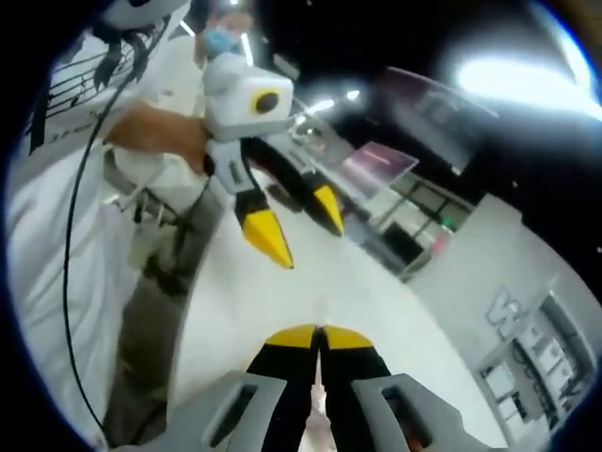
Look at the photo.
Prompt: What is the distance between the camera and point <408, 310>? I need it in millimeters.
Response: Roughly 615 mm.

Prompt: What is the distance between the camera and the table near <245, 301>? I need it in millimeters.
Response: Roughly 155 mm.

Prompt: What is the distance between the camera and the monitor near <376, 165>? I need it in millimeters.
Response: Roughly 715 mm.

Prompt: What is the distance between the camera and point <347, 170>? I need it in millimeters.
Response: Roughly 820 mm.

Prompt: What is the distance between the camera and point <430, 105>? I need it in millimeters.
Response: Roughly 562 mm.

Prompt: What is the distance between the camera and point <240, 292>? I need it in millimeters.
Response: Roughly 159 mm.

